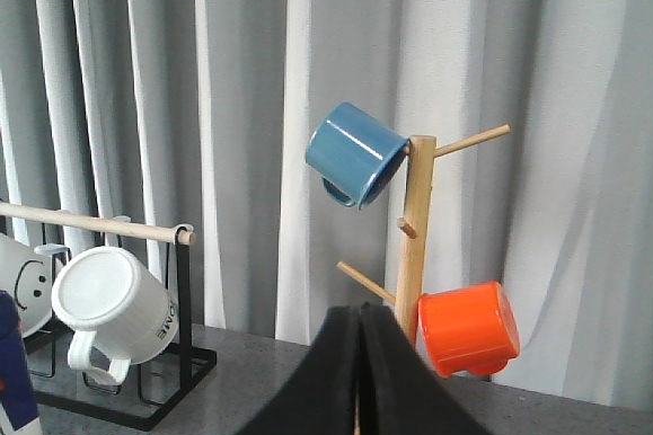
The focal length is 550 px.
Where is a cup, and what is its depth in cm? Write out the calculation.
Position in the image: (356, 154)
Edges: (314, 134), (389, 180)
Size in pixels = sqrt((389 - 314)^2 + (180 - 134)^2) = 88 px
Physical size: about 7.6 cm
Distance = focal length * physical size / size in pixels = 550 * 7.6 / 88 = 47.5 cm
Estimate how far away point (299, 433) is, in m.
0.068
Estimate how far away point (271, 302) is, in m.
0.738
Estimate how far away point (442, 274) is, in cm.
62.7
